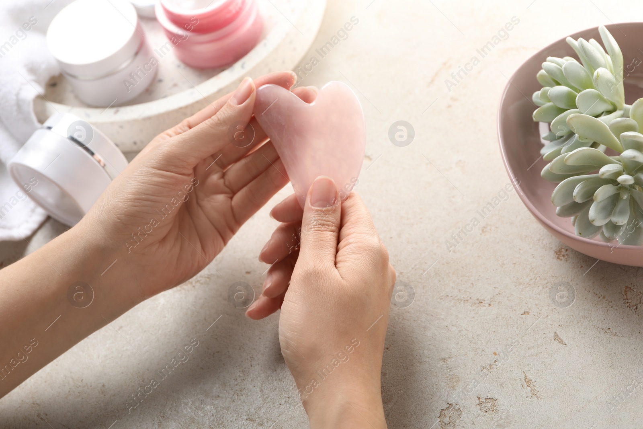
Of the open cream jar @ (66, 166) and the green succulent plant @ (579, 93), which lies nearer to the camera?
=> green succulent plant
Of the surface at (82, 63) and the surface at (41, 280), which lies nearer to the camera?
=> surface at (41, 280)
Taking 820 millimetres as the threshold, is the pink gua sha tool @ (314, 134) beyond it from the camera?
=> Nope
